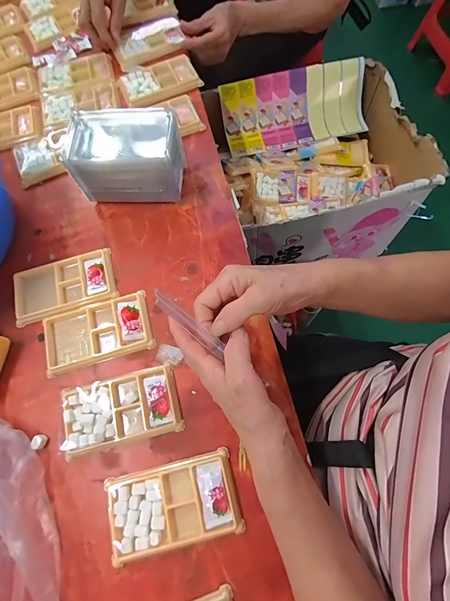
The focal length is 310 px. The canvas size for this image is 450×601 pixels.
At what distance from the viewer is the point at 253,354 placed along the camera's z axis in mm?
394

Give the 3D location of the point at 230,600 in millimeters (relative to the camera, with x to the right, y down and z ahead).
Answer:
(6, 295, 308)

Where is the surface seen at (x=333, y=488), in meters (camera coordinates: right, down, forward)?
(0.114, 0.196, 0.328)

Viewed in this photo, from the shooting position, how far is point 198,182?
1.600 feet

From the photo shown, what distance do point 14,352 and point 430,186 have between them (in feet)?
2.48

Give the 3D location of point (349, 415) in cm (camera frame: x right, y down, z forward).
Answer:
(13.9, 12.8, 34.9)

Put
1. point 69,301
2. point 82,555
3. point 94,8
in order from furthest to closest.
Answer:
point 94,8 → point 69,301 → point 82,555

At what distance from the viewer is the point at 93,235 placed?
46.3cm

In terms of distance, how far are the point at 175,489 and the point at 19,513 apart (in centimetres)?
15.7

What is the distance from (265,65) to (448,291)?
0.95m

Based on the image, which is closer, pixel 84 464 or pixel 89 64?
pixel 84 464

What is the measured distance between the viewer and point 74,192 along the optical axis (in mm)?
492

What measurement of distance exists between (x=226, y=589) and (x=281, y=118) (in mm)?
873

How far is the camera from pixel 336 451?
1.083ft

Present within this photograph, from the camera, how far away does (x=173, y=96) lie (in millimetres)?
543

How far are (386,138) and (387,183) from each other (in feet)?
0.34

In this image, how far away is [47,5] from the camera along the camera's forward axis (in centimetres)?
64.9

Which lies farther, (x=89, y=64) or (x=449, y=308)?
(x=89, y=64)

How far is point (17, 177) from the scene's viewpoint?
50.5 centimetres

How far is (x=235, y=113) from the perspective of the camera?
2.472ft

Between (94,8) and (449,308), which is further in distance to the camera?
(94,8)

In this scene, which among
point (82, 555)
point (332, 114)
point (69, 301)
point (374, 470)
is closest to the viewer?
point (374, 470)

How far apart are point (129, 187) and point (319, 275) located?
299mm
